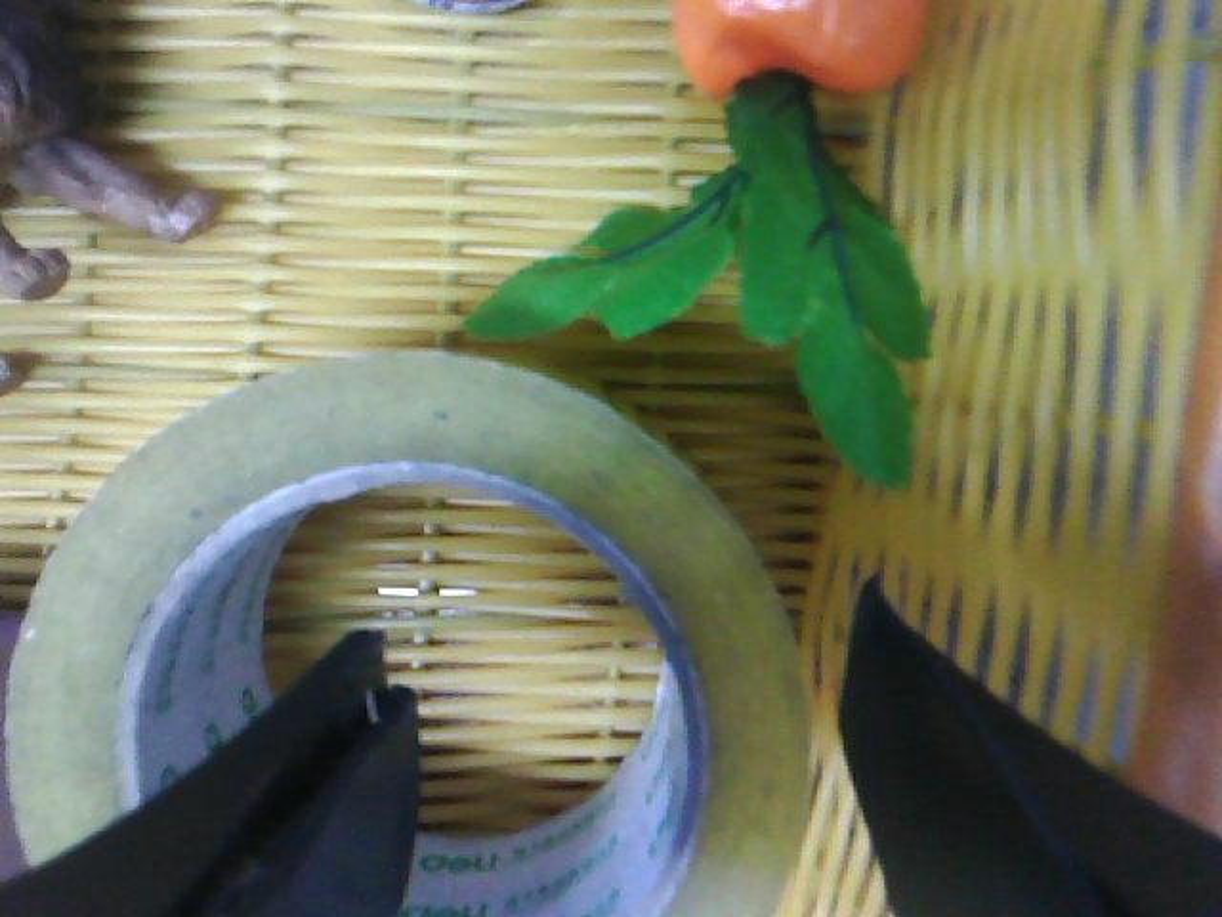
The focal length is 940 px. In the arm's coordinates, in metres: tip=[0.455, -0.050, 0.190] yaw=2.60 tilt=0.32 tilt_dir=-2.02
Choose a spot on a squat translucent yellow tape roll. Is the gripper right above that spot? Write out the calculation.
Squat translucent yellow tape roll: at (138, 669)
Spot straight below the gripper: (635, 587)
Gap right in the image ~ -0.067 m
Gap up in the image ~ 0.001 m
Image right, in the arm's axes = (cos(yaw), sin(yaw)) = (cos(2.60), sin(2.60)) = (-0.857, 0.516)
Image up, in the arm's axes = (-sin(yaw), cos(yaw)) = (-0.516, -0.857)
Move = gap right * image right + gap up * image up = -0.067 * (-0.857, 0.516) + 0.001 * (-0.516, -0.857) = (0.057, -0.035) m
Target = tip + move = (0.455, -0.050) + (0.057, -0.035) = (0.512, -0.085) m
Distance to move = sqrt(0.057**2 + (-0.035)**2) = 0.067 m
Lined up (within 0.02 m)? 0.067 >= 0.02, so no
